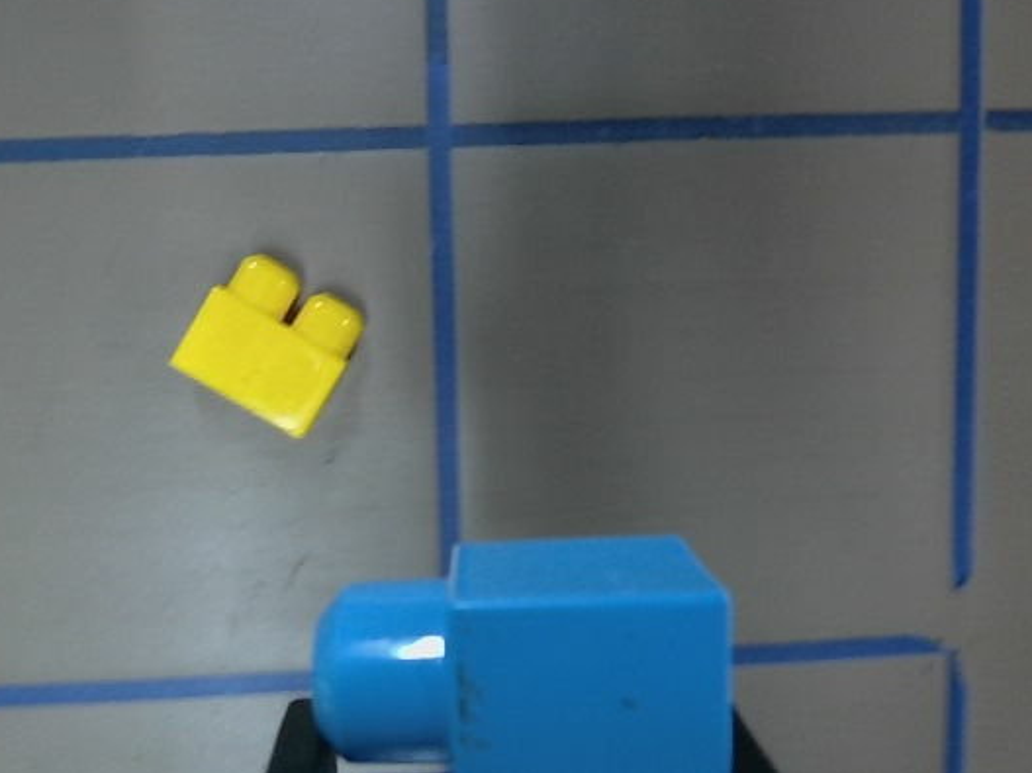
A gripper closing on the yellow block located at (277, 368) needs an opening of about 0.06 m.
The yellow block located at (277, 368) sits 0.38 m from the camera.
